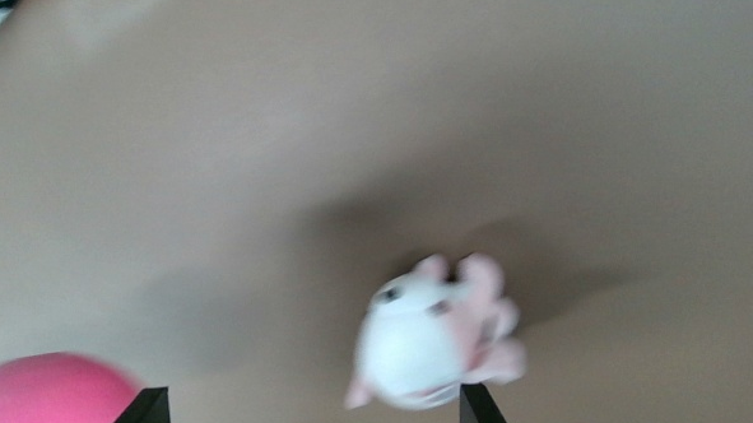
**If the hand keeps moving straight where it points, how far until the fingertips are level with the pink toy seen at x=435, y=334?
A: 0.11m B: 0.23m**
B

**What side-to-side motion aligns the claw with the pink toy seen at x=435, y=334?
A: right by 0.08m B: left by 0.08m**
A

